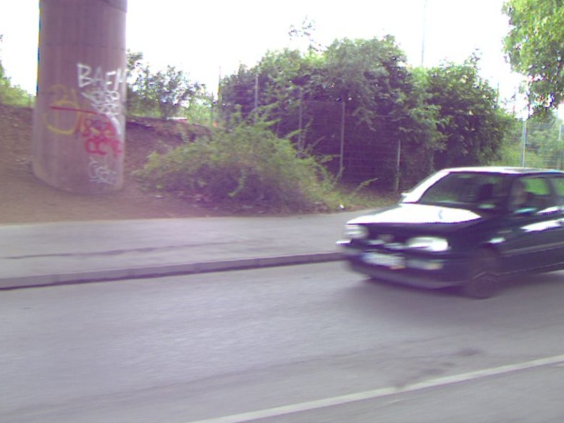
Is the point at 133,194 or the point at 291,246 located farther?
the point at 133,194

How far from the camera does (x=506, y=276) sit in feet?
30.7

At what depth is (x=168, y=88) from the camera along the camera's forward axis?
22.1 meters

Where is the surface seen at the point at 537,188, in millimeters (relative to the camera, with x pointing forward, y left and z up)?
(10026, -3141, 288)

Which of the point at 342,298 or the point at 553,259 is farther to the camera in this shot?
the point at 553,259

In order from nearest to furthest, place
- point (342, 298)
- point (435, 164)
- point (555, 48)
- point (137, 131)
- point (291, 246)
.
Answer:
1. point (342, 298)
2. point (291, 246)
3. point (137, 131)
4. point (435, 164)
5. point (555, 48)

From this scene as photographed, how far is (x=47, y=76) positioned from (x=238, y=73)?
8.07 m

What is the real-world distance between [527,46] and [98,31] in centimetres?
2644

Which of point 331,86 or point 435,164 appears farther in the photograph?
point 435,164

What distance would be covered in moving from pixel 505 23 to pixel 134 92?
83.7ft

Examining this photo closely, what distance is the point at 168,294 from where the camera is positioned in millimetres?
8193

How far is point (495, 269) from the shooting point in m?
9.14

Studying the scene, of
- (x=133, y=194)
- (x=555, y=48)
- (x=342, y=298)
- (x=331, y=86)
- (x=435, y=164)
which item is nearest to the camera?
(x=342, y=298)

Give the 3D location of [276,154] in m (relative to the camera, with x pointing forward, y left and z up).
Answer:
(17.00, 0.15, 1.20)

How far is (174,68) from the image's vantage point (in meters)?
22.2

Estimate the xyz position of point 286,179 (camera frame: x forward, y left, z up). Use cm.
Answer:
(1694, -6, 66)

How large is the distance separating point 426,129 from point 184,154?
8346 millimetres

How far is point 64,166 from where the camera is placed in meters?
15.9

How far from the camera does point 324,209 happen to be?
16901mm

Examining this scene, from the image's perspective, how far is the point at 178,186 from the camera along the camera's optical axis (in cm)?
1689

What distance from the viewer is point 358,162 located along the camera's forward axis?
74.6 ft

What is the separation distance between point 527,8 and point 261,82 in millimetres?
15158

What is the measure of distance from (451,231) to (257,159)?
8.57 metres
